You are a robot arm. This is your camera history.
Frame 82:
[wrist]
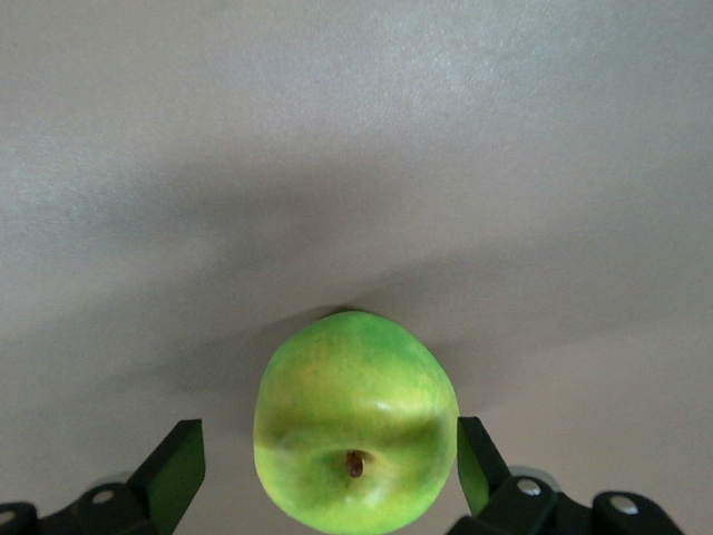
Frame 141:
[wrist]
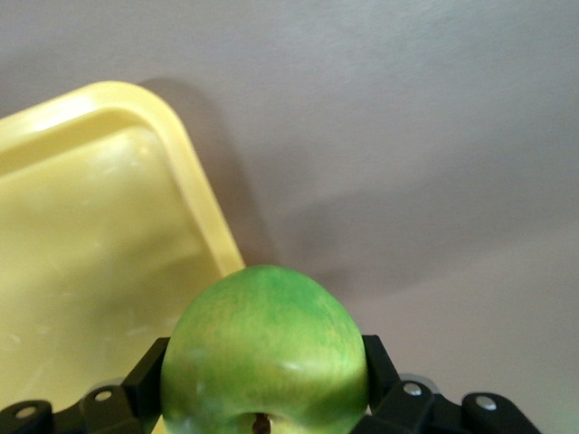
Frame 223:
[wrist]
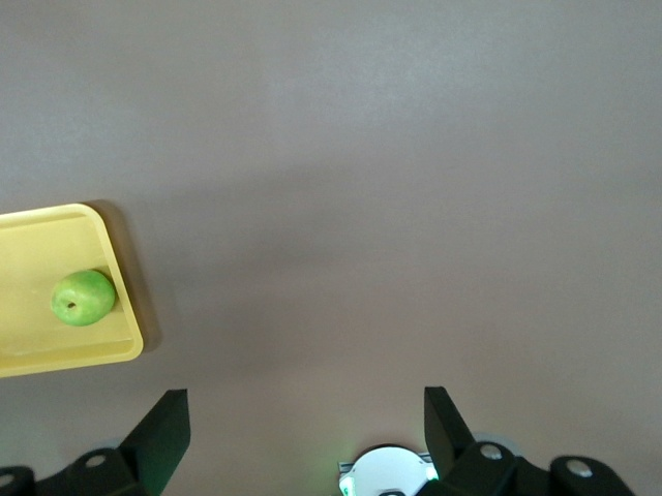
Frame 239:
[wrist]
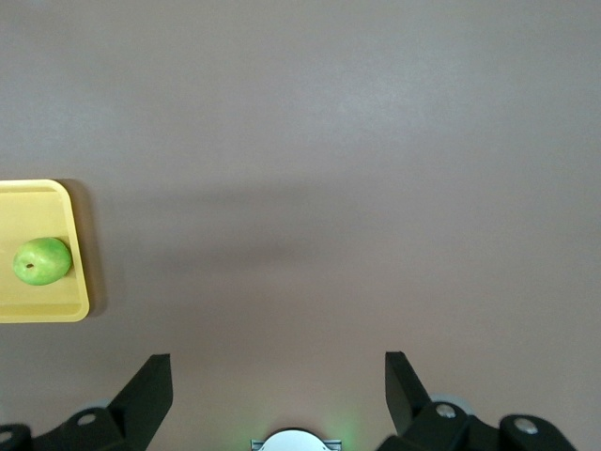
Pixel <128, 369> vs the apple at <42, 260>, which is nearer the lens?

The apple at <42, 260>.

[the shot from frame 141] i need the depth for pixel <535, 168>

About 0.227 metres.

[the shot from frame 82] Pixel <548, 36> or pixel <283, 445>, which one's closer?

Pixel <283, 445>.

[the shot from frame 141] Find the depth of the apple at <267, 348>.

About 0.110 metres.

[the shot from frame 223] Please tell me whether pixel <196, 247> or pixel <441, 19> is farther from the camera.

Pixel <196, 247>.

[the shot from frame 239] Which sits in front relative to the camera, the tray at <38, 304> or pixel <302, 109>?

Pixel <302, 109>.

